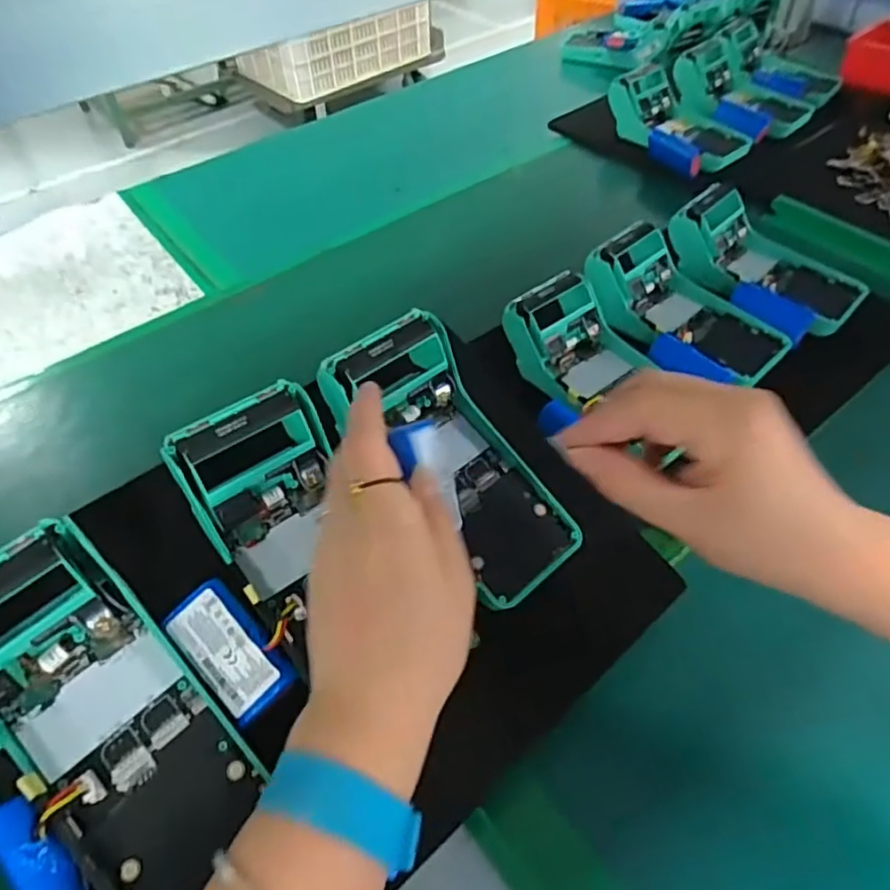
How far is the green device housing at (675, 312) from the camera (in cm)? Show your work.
Edges: (599, 247), (757, 383)
Real span ≈ 17.9 cm
Apparent span = √((757 − 599)² + (383 − 247)²) = 208 px
Focal length ≈ 630 px
Distance from the camera = focal length × real span / apparent span = 630 × 17.9 / 208 = 54.2 cm
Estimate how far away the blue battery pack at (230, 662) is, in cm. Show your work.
Edges: (185, 599), (271, 704)
Real span ≈ 6.6 cm
Apparent span = √((271 − 185)² + (704 − 599)²) = 136 px
Distance from the camera = focal length × real span / apparent span = 630 × 6.6 / 136 = 30.6 cm
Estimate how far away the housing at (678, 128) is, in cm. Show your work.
Edges: (616, 77), (722, 169)
Real span ≈ 17.4 cm
Apparent span = √((722 − 616)² + (169 − 77)²) = 140 px
Distance from the camera = focal length × real span / apparent span = 630 × 17.4 / 140 = 78.3 cm
